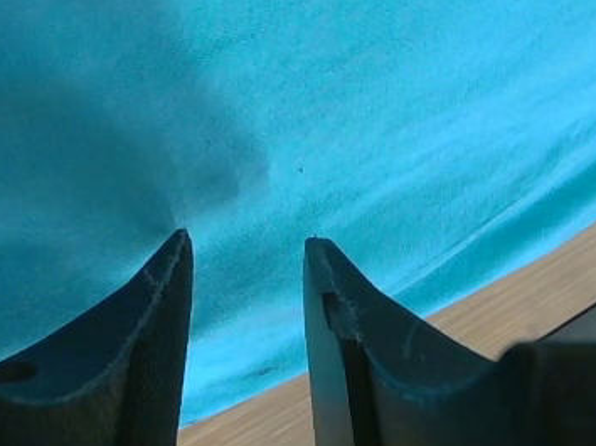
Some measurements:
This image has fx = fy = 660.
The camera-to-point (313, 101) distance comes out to 147 mm.
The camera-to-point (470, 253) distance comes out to 237 mm.
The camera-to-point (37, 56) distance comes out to 105 mm.
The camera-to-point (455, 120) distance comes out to 179 mm.
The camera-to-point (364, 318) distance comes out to 96 mm.
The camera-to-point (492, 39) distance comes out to 164 mm.
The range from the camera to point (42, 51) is 105 mm.
